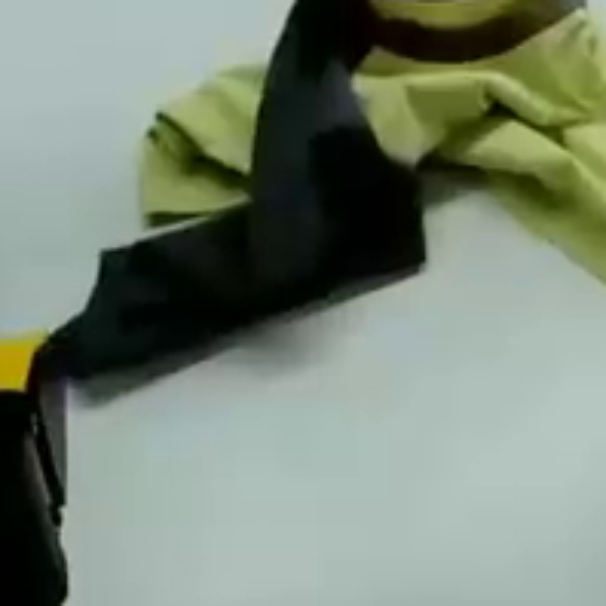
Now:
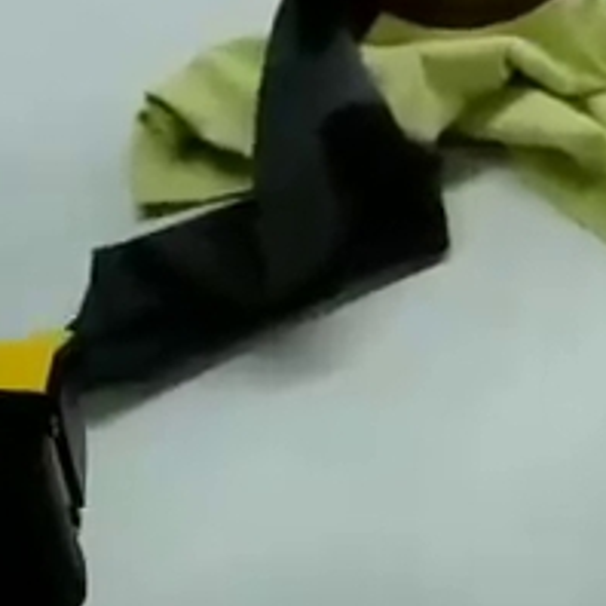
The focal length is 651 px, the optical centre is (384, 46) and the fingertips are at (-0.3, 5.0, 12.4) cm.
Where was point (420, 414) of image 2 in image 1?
[393, 407]
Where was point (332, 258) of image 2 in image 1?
[317, 266]
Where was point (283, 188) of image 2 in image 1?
[274, 202]
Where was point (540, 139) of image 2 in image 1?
[513, 165]
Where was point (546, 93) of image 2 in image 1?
[522, 123]
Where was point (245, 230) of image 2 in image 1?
[241, 238]
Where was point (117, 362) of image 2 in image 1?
[119, 348]
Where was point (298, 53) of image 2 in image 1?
[295, 80]
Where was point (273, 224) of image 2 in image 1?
[263, 234]
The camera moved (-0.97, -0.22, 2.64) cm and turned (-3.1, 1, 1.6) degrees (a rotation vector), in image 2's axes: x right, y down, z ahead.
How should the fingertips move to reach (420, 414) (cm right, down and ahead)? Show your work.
Match in image 1: (393, 407)
Lens distortion: significant, but it mostly cancels in the depth
Without the rotation = (393, 407) rotated by (3.1, -1, -1.6) degrees = (391, 362)
Shift in y = 362 - 414 = -52 px
Pixels from centre = 362 - 46 = 316 px
Depth = (focal length * move down - pixels from centre * move ahead) / shift = (651 * (-0.22) - 316 * 2.64) / (-52) = (-143.22 - 834.24) / (-52) = -977.46 / (-52) = 18.8 cm
Right of the camera ≈ 1.2 cm
Down from the camera ≈ 12.0 cm
From the fingertips = (right, down, depth) - fingertips = (1.2, 12.0, 18.8) - (-0.3, 5.0, 12.4) = (1.5, 7.0, 6.4) cm
Would the fingertips close on that exact spot? no
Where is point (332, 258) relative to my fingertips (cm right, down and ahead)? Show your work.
Match in image 1: (317, 266)
Lens distortion: small
Without the rotation = (317, 266) rotated by (3.1, -1, -1.6) degrees = (312, 230)
Shift in y = 230 - 258 = -28 px
Pixels from centre = 230 - 46 = 184 px
Depth = (focal length * move down - pixels from centre * move ahead) / shift = (651 * (-0.22) - 184 * 2.64) / (-28) = (-143.22 - 485.76) / (-28) = -628.98 / (-28) = 22.5 cm
Right of the camera ≈ -1.9 cm
Down from the camera ≈ 7.6 cm
From the fingertips = (right, down, depth) - fingertips = (-1.9, 7.6, 22.5) - (-0.3, 5.0, 12.4) = (-1.6, 2.6, 10.1) cm
Would the fingertips close on that exact spot? no
